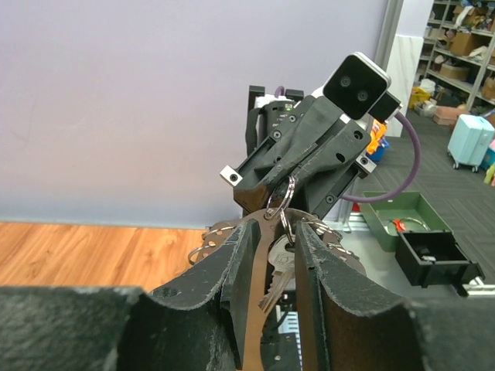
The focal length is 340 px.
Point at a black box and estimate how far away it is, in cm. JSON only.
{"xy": [435, 263], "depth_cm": 73.3}
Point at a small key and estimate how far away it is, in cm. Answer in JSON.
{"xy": [280, 256], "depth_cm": 17.3}
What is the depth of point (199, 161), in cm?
85.7
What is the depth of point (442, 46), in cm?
571.1
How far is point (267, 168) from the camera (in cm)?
22.4
